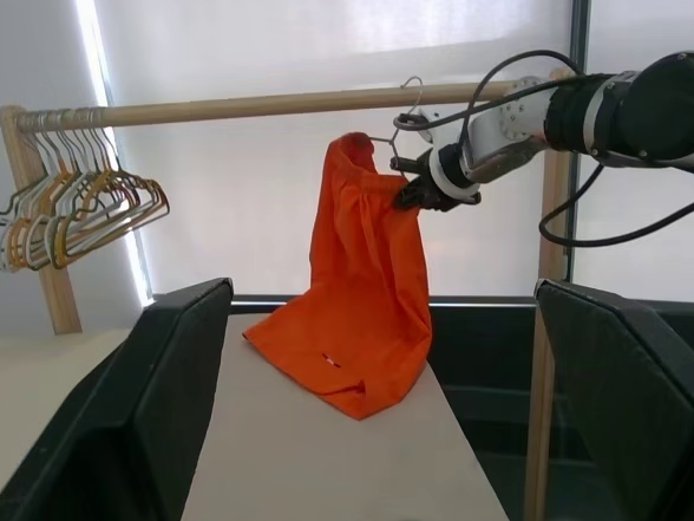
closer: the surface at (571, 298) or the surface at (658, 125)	The surface at (571, 298).
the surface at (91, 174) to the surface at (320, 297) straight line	375mm.
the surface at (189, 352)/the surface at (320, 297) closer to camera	The surface at (189, 352).
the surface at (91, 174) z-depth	664mm.
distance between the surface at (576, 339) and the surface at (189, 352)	71mm.
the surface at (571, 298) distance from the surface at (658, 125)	288mm.
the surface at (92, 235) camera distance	621mm.
